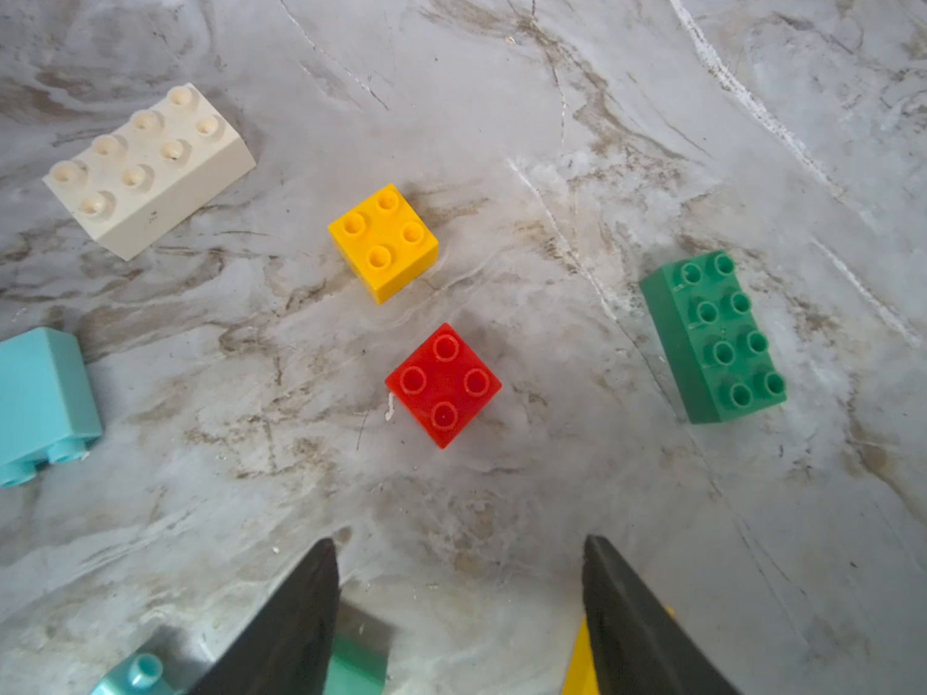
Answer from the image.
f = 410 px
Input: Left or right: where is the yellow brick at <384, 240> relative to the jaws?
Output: Left, as far as I can tell.
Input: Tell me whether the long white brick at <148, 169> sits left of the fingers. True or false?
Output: True.
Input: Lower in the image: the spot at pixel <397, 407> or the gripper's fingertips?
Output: In the image, the gripper's fingertips appear lower than the spot at pixel <397, 407>.
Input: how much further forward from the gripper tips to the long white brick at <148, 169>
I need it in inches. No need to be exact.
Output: Approx. 4 inches.
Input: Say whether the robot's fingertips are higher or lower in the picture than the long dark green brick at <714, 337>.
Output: The robot's fingertips are lower in the picture.
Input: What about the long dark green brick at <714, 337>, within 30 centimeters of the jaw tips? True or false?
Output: True.
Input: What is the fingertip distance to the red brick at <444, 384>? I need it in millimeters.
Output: Close to 64 millimeters.
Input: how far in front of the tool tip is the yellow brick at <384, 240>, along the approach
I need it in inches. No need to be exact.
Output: Estimated 4 inches.
